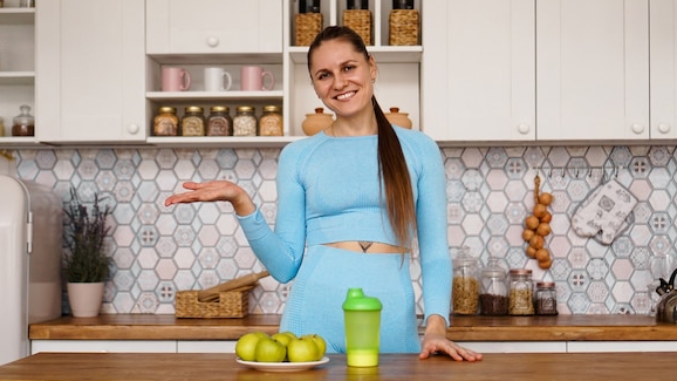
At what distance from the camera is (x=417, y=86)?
3.88m

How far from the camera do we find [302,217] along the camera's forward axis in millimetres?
2402

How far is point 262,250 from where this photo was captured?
7.60 feet

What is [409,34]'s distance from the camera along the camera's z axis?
365cm

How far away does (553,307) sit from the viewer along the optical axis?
149 inches

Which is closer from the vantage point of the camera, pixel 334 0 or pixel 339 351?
pixel 339 351

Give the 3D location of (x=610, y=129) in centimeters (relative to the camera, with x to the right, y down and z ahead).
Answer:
(101, -23, 354)

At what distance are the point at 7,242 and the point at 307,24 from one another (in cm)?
136

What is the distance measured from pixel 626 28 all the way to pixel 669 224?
2.87 ft

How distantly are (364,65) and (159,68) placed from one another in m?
1.73

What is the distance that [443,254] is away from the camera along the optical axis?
2276 millimetres

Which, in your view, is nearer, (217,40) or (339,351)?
(339,351)

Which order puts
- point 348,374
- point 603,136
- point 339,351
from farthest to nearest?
point 603,136 → point 339,351 → point 348,374

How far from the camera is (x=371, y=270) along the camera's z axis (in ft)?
7.46

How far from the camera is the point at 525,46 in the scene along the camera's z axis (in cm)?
356

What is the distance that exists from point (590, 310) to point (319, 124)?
1359 millimetres

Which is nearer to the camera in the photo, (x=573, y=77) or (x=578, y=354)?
(x=578, y=354)

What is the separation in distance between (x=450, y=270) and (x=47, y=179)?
2292 mm

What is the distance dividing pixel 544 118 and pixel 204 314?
4.86 feet

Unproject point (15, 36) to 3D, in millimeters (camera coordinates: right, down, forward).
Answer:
(-1348, -641, 3981)

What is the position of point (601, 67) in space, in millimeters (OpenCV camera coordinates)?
(978, -457, 3555)

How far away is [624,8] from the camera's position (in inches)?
140

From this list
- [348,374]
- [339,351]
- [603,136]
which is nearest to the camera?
[348,374]
